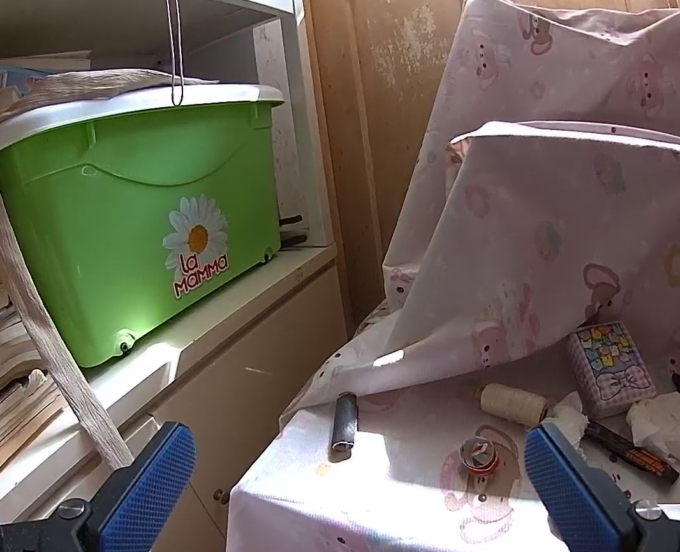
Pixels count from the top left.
**Okay, the green storage box at 137,223 versus the surface at 259,244: which one's closer to the camera?**
the green storage box at 137,223

**The surface at 522,288 or the surface at 362,521: which one is nearer the camera?**
the surface at 362,521

**Depth to the surface at 527,371, please. In centimeters, please.**
30.4 cm

**Can you tell how far the surface at 659,292 is from the camera in centimeters?**
24.9 cm

**Farther one, the surface at 548,264 or the surface at 108,382?**
the surface at 108,382

**what is distance between the green storage box at 137,223 and the surface at 527,371
In centimeters, please.**
41.2 cm

